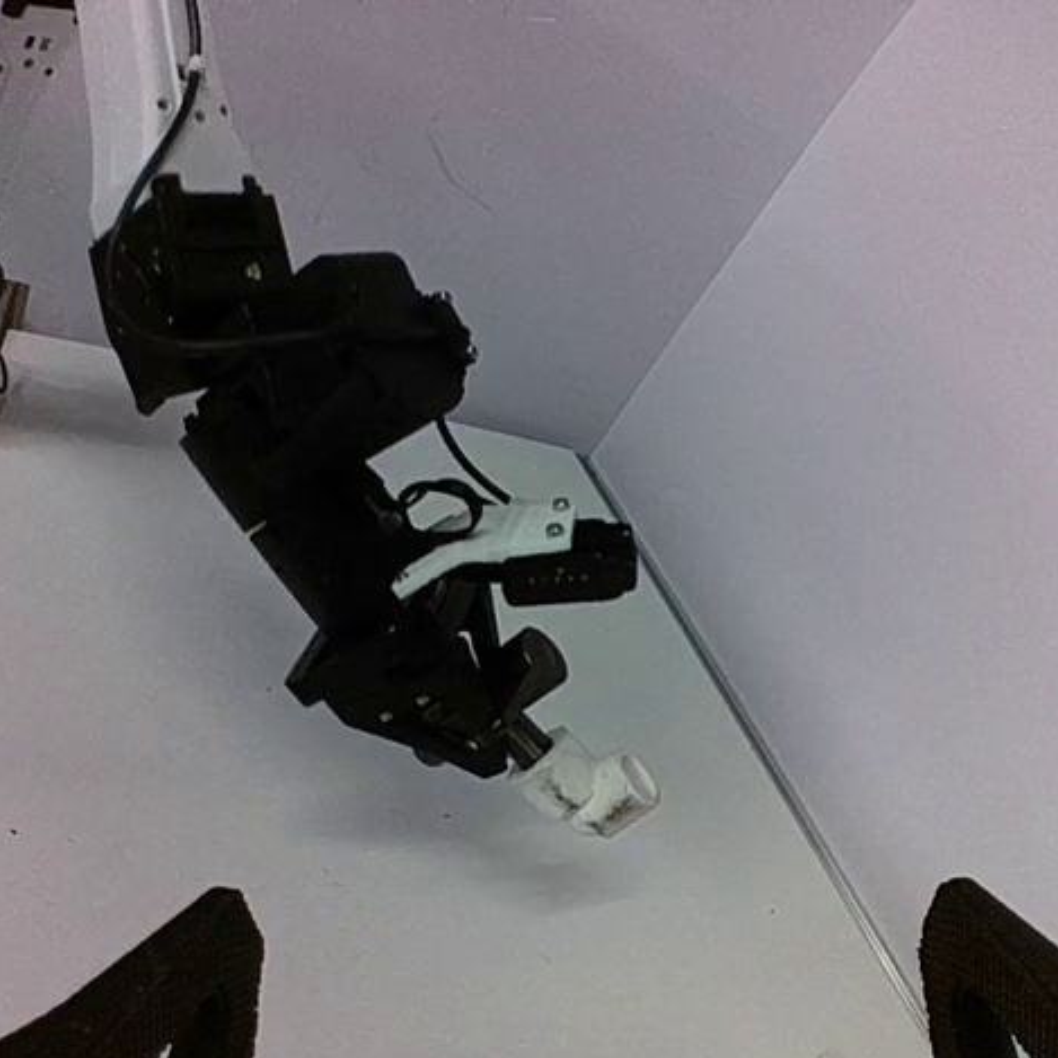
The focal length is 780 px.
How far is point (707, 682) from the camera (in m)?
0.799
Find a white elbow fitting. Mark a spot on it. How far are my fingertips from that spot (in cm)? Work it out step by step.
Where the fingertips would meet: at (610, 932), depth ≈ 9.4 cm
White elbow fitting: at (601, 795), depth ≈ 34.5 cm
Forward = object depth − fingertip depth = 34.5 − 9.4 = 25.1 cm
Right of the fingertips ≈ 0.1 cm
Down from the fingertips ≈ 6.5 cm
Total distance = √(forward² + right² + down²) = √(25.1² + 0.1² + 6.5²) = 25.9 cm
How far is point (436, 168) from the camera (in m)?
0.712
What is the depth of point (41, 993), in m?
0.269
